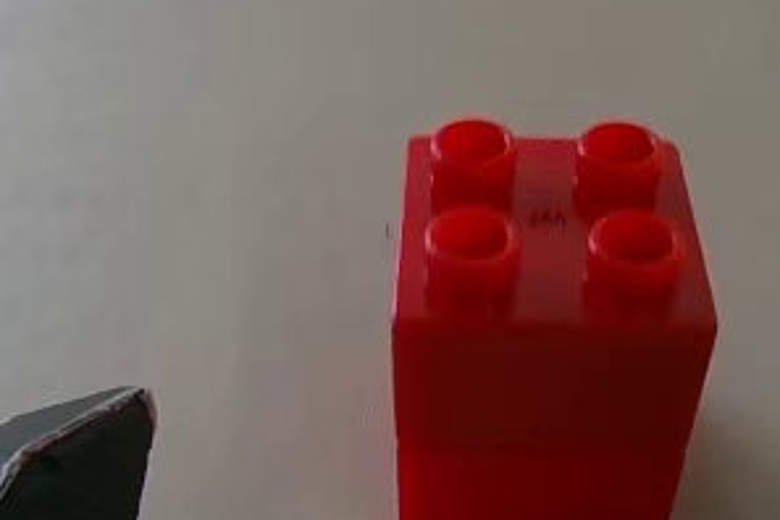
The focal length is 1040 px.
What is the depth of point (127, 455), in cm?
9.4
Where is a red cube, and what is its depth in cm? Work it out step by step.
Pixel: (550, 337)
Endpoints: (392, 333), (715, 339)
Span in the image = √((715 - 392)² + (339 - 333)²) = 323 px
True span ≈ 3.2 cm
Depth = focal length · true span / span in the image = 1040 · 3.2 / 323 = 10.3 cm
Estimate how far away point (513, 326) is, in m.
0.104
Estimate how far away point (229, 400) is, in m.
0.143
